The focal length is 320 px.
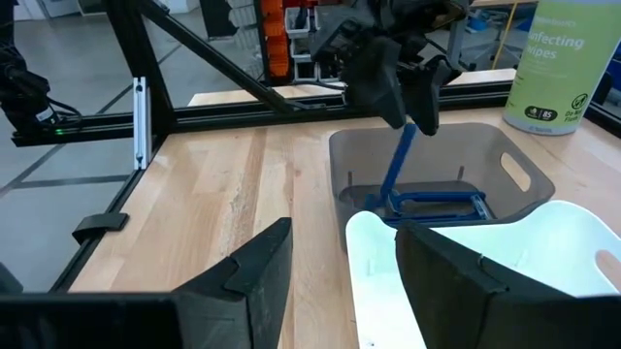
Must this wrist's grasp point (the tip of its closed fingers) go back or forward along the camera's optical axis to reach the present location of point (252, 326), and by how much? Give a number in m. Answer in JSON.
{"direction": "back", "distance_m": 0.048}

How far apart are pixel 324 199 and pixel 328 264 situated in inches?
3.95

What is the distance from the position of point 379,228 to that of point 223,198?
23.0 centimetres

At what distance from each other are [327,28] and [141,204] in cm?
33.1

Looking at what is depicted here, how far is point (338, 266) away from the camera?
0.318 m

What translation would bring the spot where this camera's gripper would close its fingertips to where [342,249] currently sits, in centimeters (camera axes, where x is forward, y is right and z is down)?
(22.6, 2.1, 6.1)

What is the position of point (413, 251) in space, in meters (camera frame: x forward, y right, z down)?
(0.088, 0.029, 0.022)

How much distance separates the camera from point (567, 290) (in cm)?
25.6

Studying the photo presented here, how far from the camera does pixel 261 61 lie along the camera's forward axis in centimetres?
250.0

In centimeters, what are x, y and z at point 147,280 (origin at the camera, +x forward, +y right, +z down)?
(31.9, -17.0, 10.8)

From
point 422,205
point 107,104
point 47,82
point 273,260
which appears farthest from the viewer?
point 107,104

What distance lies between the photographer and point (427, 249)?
0.080 metres

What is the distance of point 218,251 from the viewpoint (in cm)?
34.4

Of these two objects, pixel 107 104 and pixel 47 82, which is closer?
pixel 47 82

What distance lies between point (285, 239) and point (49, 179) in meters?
2.360

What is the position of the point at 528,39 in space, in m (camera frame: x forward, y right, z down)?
(0.456, 0.319, -0.201)

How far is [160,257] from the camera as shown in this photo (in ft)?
1.121

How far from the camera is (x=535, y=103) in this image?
1.532ft

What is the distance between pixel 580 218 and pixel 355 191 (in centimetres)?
22.5

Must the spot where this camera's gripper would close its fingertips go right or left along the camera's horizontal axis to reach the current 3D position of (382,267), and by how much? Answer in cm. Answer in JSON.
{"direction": "right", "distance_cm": 5.6}

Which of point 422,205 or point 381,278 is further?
point 422,205

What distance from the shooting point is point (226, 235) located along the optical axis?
1.191 ft

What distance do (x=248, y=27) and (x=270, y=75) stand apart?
0.383 m

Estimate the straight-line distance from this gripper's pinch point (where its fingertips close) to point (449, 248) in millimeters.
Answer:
39

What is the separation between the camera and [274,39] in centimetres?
233.4

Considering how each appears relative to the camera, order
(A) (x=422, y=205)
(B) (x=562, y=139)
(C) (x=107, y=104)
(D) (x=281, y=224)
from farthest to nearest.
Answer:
(C) (x=107, y=104)
(B) (x=562, y=139)
(A) (x=422, y=205)
(D) (x=281, y=224)
